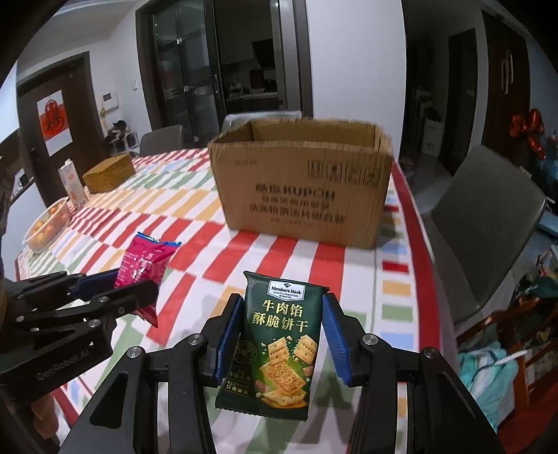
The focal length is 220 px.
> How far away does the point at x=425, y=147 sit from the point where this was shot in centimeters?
256.3 centimeters
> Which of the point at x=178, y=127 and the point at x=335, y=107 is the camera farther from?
the point at x=335, y=107
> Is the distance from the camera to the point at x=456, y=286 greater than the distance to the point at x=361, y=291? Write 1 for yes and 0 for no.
1
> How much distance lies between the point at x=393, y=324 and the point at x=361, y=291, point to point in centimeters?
5.8 centimeters
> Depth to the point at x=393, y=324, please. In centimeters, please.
20.5 centimeters
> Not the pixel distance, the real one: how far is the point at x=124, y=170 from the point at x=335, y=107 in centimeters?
121.4 centimeters
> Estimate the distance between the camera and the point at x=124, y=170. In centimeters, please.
63.8 centimeters
